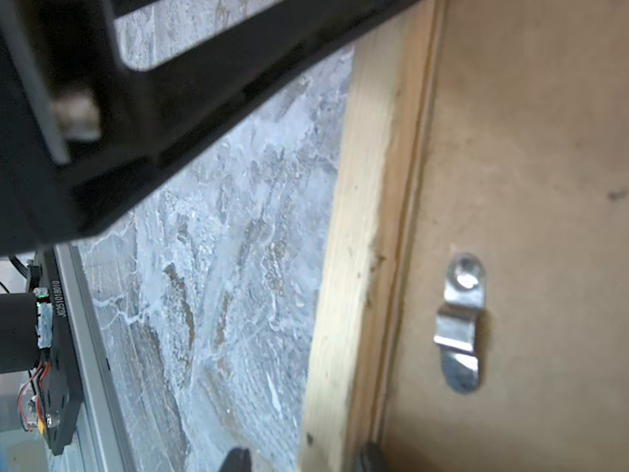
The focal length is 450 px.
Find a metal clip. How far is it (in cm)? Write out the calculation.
Location: (463, 287)
Edges: (454, 390), (463, 253)
Apparent size = √((463 - 454)² + (390 - 253)²) = 137 px
Actual size ≈ 2.5 cm
Depth = focal length × actual size / apparent size = 450 × 2.5 / 137 = 8.2 cm
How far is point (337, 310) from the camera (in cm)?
11.0
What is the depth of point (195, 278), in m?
0.20
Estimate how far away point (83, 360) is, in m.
0.32
